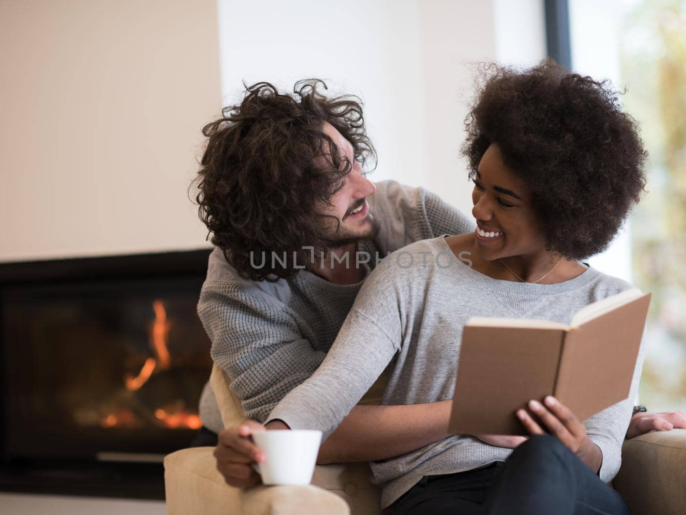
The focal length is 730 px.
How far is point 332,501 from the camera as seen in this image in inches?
38.5

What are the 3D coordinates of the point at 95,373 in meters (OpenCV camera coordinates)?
(-0.92, 0.43, 2.72)

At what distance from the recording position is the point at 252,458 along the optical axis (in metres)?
1.02

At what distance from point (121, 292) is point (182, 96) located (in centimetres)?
75

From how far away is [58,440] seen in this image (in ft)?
9.13

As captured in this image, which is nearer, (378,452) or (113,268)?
(378,452)

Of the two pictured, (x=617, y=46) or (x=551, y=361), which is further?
(x=617, y=46)

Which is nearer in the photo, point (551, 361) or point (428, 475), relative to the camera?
point (551, 361)

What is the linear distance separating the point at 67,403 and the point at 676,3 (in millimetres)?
2833

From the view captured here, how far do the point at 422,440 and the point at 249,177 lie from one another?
0.59m

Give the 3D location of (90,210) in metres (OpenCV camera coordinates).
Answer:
(-0.84, -0.16, 2.45)

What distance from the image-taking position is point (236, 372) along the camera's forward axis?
56.5 inches

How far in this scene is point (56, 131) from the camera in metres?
2.50

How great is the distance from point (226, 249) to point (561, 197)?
667 millimetres

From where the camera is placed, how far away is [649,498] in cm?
139

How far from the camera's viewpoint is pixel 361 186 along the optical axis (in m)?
1.52

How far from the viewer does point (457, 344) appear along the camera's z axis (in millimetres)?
1343

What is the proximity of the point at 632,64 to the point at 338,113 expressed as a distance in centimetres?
184

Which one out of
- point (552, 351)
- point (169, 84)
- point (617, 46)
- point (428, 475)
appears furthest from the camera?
point (617, 46)

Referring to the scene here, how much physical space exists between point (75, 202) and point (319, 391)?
1.63 m

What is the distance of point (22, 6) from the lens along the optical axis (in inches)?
100

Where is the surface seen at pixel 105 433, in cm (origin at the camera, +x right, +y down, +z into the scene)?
(-88, 65, 271)

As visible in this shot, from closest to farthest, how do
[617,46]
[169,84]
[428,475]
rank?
[428,475], [169,84], [617,46]
